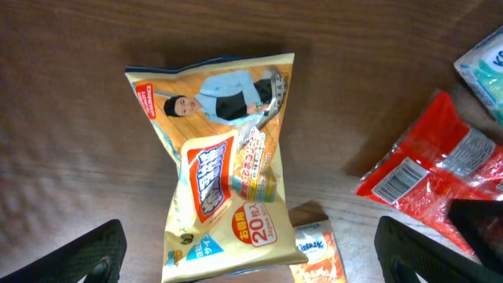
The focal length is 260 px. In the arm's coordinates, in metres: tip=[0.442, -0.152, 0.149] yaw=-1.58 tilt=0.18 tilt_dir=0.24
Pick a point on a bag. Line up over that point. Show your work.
Bag: at (214, 102)
Going straight down, the gripper lands at: (258, 139)
Gap right in the picture ≈ -0.033 m
Gap up in the picture ≈ 0.033 m
Picture right, in the arm's axes = (cos(yaw), sin(yaw)) = (cos(-1.58), sin(-1.58)) = (-0.009, -1.000)
Picture up, in the arm's axes = (-sin(yaw), cos(yaw)) = (1.000, -0.009)
Move = gap right × picture right + gap up × picture up = -0.033 × (-0.009, -1.000) + 0.033 × (1.000, -0.009) = (0.033, 0.033) m
Goal = tip + move = (0.442, -0.152) + (0.033, 0.033) = (0.475, -0.119) m
Length of the move = √(0.033² + 0.033²) = 0.047 m
Already lined up (within 0.02 m)? 0.047 ≥ 0.02, so no
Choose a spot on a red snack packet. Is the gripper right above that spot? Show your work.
Red snack packet: at (441, 166)
Going straight down, the gripper lands at: (258, 139)
Gap right in the picture ≈ 0.159 m
Gap up in the picture ≈ -0.022 m
Picture right, in the arm's axes = (cos(yaw), sin(yaw)) = (cos(-1.58), sin(-1.58)) = (-0.009, -1.000)
Picture up, in the arm's axes = (-sin(yaw), cos(yaw)) = (1.000, -0.009)
Move = gap right × picture right + gap up × picture up = 0.159 × (-0.009, -1.000) + (-0.022) × (1.000, -0.009) = (-0.023, -0.159) m
Goal = tip + move = (0.442, -0.152) + (-0.023, -0.159) = (0.419, -0.311) m
Length of the move = √((-0.023)² + (-0.159)²) = 0.161 m
Lined up (within 0.02 m)? 0.161 ≥ 0.02, so no
